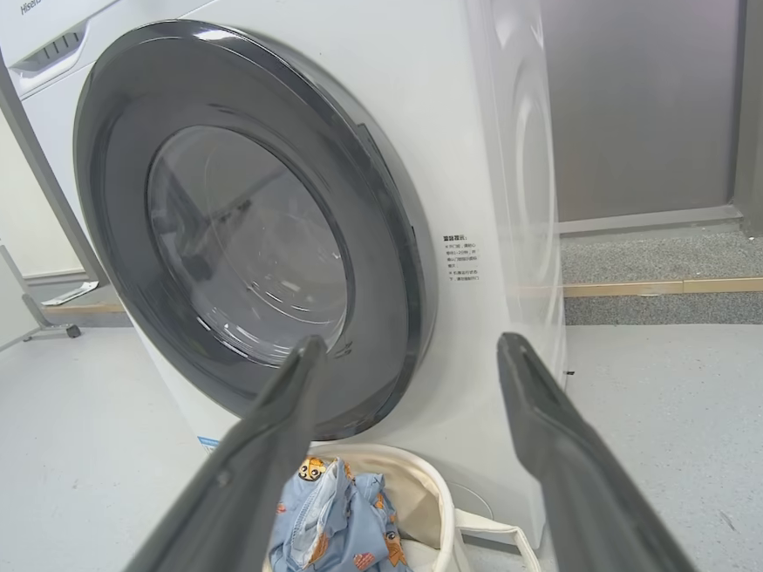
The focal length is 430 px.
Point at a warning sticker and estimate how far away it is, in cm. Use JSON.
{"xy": [463, 256], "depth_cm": 40.6}
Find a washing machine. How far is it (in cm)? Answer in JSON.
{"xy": [289, 119], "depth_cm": 37.5}
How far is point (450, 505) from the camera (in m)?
0.441
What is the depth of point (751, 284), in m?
0.912
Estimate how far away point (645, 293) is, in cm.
99.8
